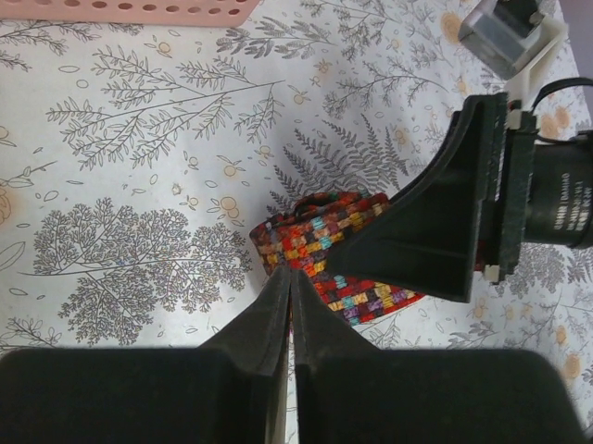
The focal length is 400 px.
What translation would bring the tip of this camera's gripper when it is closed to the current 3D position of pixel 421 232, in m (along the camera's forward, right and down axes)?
(0.060, 0.067, -0.015)

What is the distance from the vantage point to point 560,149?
20.7 cm

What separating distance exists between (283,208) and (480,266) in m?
0.145

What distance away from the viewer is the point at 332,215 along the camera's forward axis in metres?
0.236

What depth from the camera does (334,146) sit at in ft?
1.095

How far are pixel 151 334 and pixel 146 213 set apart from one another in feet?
0.251

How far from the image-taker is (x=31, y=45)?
23.9 centimetres

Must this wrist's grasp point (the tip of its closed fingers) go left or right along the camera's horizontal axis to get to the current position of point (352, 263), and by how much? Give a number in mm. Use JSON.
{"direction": "right", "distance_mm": 33}

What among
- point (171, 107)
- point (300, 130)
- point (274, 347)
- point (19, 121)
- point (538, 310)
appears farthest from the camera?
point (538, 310)

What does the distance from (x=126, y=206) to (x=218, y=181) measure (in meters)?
0.063

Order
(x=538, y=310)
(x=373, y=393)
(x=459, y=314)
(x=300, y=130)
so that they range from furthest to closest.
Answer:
1. (x=538, y=310)
2. (x=459, y=314)
3. (x=300, y=130)
4. (x=373, y=393)

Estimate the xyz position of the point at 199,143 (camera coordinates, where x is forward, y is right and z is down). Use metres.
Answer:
(0.280, -0.068, -0.055)

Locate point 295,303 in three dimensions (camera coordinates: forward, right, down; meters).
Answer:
(0.108, 0.000, 0.022)

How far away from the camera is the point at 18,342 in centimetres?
21.5

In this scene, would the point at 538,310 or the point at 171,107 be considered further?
the point at 538,310

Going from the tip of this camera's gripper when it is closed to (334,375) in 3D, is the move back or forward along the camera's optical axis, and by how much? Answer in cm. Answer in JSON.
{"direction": "back", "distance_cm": 11.5}

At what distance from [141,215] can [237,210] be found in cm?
6.5

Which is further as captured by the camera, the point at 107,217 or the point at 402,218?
the point at 107,217

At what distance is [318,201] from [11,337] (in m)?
0.193

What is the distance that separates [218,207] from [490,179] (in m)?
0.174

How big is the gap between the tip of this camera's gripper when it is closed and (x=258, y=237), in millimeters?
116

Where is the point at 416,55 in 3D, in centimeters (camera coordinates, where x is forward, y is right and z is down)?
(39.9, 12.1, -16.8)

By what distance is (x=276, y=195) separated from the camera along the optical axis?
0.302m

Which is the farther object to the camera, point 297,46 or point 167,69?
point 297,46

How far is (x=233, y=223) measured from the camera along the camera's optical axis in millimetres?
283

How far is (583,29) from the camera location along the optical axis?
22.95 inches

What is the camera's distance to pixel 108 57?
0.851ft
